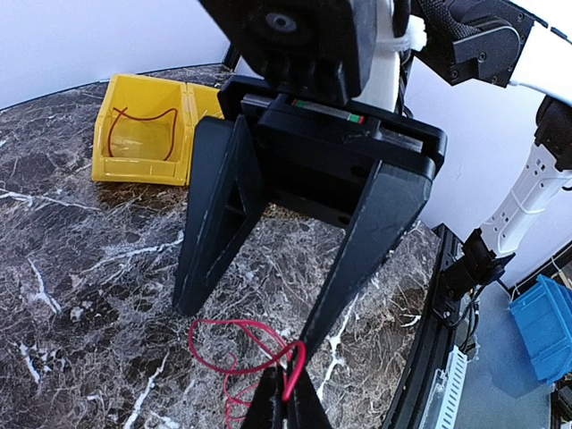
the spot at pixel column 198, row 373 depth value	261 millimeters
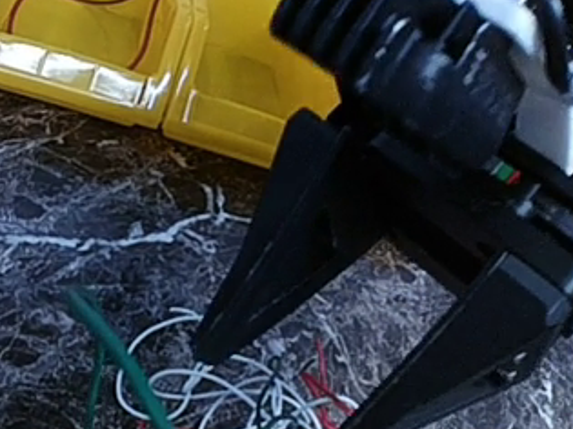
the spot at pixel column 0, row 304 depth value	253 millimeters
